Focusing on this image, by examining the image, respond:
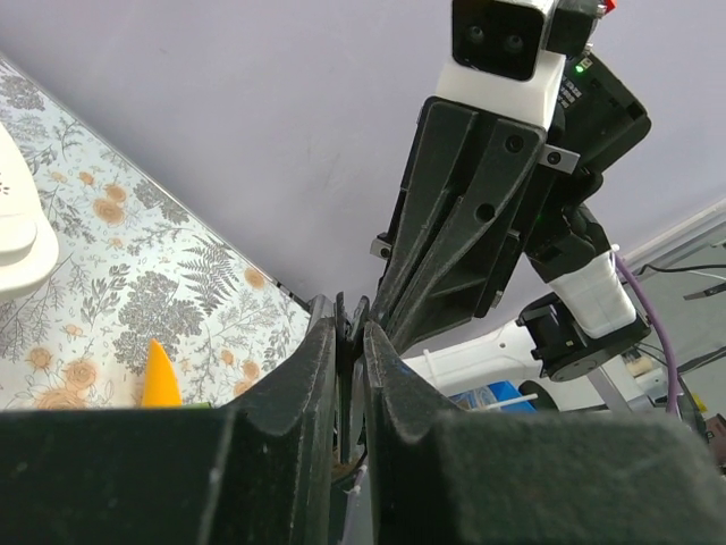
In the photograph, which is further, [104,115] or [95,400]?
[104,115]

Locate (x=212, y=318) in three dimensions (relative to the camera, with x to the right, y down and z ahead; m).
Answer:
(-0.196, 0.058, 0.617)

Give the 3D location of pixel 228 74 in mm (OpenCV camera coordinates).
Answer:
(-179, -289, 631)

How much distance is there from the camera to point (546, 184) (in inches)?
8.79

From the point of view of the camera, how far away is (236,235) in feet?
2.551

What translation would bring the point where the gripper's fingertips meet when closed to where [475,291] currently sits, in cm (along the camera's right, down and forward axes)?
(6.4, -1.1, 8.0)

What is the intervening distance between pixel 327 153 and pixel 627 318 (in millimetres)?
462

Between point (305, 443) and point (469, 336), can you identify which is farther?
point (469, 336)

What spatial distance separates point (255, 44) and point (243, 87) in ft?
0.202

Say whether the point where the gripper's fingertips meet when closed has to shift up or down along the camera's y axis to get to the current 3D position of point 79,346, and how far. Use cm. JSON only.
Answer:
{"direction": "down", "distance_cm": 5.4}

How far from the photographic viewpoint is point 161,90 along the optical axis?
0.651 meters

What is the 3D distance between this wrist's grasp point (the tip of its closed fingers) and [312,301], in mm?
696

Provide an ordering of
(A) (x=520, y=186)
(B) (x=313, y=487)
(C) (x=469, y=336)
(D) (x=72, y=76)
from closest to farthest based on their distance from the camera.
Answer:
(B) (x=313, y=487) → (A) (x=520, y=186) → (D) (x=72, y=76) → (C) (x=469, y=336)

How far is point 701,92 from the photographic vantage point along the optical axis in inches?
23.33

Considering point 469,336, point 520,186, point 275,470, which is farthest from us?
point 469,336

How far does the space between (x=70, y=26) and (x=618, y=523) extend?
802 mm

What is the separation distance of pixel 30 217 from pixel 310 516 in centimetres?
39.7

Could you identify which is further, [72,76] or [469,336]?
[469,336]

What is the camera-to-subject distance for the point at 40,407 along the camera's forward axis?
0.416 meters

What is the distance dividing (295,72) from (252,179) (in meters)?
0.182

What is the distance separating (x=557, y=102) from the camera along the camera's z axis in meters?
0.251

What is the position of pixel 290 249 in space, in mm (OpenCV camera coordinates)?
(-111, -48, 787)

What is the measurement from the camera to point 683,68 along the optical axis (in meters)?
0.578

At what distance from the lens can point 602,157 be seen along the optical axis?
276 millimetres

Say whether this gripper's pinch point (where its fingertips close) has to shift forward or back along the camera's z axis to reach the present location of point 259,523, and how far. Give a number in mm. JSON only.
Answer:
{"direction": "back", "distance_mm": 100}

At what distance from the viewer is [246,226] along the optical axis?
0.766m

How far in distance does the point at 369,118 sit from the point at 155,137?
335mm
